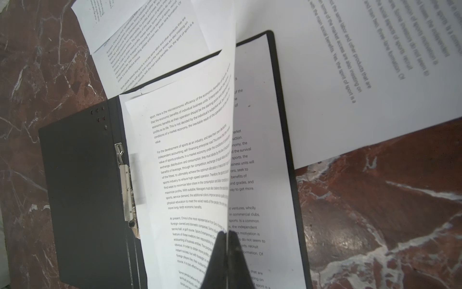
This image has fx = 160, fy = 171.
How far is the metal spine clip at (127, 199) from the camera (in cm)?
22.5
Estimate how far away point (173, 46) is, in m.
0.20
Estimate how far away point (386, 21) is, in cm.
12.4
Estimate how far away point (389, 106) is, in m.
0.12
